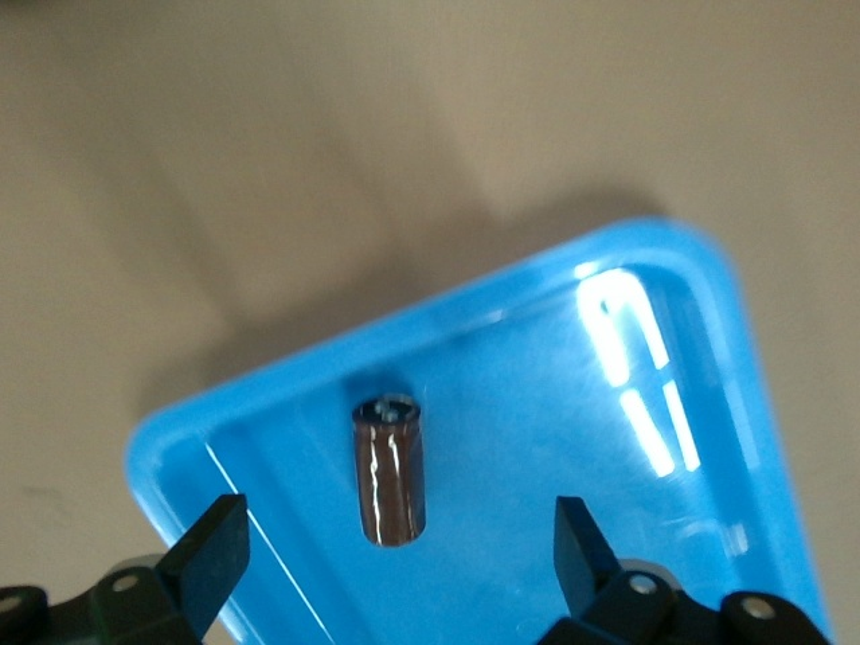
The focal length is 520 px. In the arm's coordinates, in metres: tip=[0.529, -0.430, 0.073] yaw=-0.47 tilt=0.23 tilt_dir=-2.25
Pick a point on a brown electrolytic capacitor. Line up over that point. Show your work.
Brown electrolytic capacitor: pixel (390, 450)
Where the gripper would land: (412, 453)
Error right in the picture ≈ -0.008 m
Error up in the picture ≈ 0.003 m
Picture right, in the arm's axes = (cos(yaw), sin(yaw)) = (cos(-0.47), sin(-0.47)) = (0.892, -0.453)
Picture up, in the arm's axes = (-sin(yaw), cos(yaw)) = (0.453, 0.892)
Move = error right × picture right + error up × picture up = -0.008 × (0.892, -0.453) + 0.003 × (0.453, 0.892) = (-0.006, 0.006) m
New position = tip + move = (0.529, -0.430) + (-0.006, 0.006) = (0.523, -0.424) m
Distance to move = √((-0.006)² + 0.006²) = 0.008 m
Lined up before moving (within 0.02 m)? 0.008 < 0.02, so yes
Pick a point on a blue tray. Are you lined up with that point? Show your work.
Blue tray: pixel (593, 372)
Where the gripper would land: (412, 453)
Error right in the picture ≈ 0.077 m
Error up in the picture ≈ 0.021 m
Picture right, in the arm's axes = (cos(yaw), sin(yaw)) = (cos(-0.47), sin(-0.47)) = (0.892, -0.453)
Picture up, in the arm's axes = (-sin(yaw), cos(yaw)) = (0.453, 0.892)
Move = error right × picture right + error up × picture up = 0.077 × (0.892, -0.453) + 0.021 × (0.453, 0.892) = (0.078, -0.016) m
New position = tip + move = (0.529, -0.430) + (0.078, -0.016) = (0.607, -0.446) m
Distance to move = √(0.078² + (-0.016)²) = 0.080 m
Lined up (within 0.02 m)? 0.080 ≥ 0.02, so no
